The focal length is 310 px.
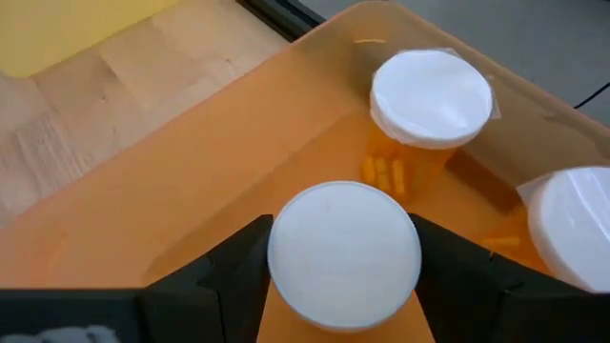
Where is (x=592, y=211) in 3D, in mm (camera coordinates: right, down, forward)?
(86, 12, 92)

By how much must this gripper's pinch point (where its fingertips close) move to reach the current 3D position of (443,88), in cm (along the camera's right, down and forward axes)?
(4.1, -5.0, 0.7)

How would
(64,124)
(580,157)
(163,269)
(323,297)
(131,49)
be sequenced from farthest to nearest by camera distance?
(131,49) > (64,124) > (163,269) > (580,157) > (323,297)

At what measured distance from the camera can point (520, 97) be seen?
120 mm

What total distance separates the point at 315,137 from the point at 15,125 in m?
0.20

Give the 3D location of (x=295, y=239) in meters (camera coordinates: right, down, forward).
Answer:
(-0.003, 0.020, 0.093)

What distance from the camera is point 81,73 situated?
0.728 feet

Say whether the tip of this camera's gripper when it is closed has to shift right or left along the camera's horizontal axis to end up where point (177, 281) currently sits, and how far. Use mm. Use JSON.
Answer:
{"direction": "left", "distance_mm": 36}

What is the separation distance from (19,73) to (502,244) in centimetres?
32.4

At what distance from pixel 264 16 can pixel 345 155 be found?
137 mm

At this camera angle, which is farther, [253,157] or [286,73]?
[253,157]

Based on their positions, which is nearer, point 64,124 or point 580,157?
point 580,157

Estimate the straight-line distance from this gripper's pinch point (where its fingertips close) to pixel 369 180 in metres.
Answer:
0.07

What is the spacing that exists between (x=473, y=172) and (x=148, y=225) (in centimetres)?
17.8

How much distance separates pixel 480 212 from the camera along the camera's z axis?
162 mm

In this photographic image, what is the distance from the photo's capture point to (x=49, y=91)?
215 millimetres

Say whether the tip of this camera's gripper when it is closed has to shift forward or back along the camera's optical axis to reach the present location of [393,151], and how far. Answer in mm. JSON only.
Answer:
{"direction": "forward", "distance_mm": 28}

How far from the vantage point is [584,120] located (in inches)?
4.32

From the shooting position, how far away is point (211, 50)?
0.748 ft

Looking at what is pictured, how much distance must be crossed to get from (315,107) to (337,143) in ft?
0.09

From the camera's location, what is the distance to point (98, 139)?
7.67 inches

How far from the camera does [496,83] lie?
124mm

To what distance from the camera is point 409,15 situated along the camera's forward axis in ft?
0.46

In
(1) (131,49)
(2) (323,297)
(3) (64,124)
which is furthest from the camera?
(1) (131,49)

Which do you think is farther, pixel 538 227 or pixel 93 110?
pixel 93 110

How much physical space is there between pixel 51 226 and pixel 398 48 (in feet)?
0.68

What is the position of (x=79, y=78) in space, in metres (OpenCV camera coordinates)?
(-0.163, -0.068, 0.220)
